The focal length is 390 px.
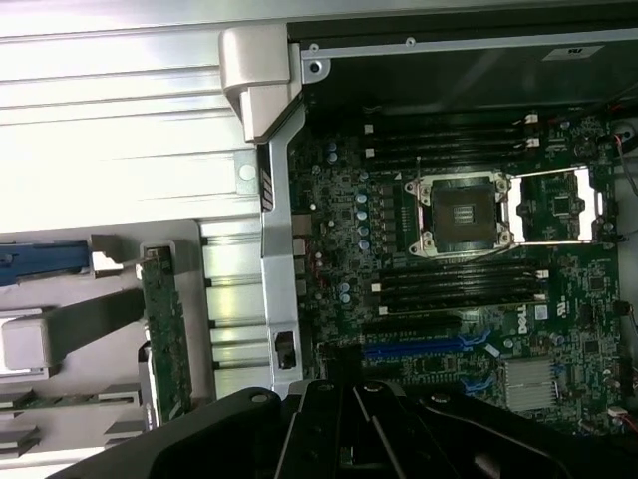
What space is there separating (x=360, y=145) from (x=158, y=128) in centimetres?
18.8

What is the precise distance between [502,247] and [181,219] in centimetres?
29.4

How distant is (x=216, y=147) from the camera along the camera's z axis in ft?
1.195

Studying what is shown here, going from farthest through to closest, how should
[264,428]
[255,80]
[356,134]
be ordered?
[356,134], [255,80], [264,428]

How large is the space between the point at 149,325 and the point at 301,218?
141 millimetres

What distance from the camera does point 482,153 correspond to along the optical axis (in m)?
0.348

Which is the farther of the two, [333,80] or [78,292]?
[78,292]

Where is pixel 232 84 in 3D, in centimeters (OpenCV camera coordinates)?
(-4.4, -8.3, 20.2)

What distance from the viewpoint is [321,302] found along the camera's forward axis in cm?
35.3

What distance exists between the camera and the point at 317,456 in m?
0.074

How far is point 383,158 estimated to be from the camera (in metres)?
0.346

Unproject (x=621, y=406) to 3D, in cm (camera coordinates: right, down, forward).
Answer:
(28.2, 15.1, 36.1)

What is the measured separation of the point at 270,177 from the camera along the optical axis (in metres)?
0.217

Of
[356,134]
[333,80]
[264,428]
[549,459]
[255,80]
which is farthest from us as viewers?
[356,134]

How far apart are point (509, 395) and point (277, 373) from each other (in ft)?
0.834

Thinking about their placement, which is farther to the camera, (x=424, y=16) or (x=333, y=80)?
(x=333, y=80)

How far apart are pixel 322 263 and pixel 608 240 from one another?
26.2 cm

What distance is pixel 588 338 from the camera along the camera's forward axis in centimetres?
35.8

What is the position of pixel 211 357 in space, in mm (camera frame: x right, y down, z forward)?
(-100, 107, 370)

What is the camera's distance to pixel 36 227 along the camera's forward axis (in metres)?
0.367

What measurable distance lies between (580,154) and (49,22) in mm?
500

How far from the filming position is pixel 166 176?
1.200 feet
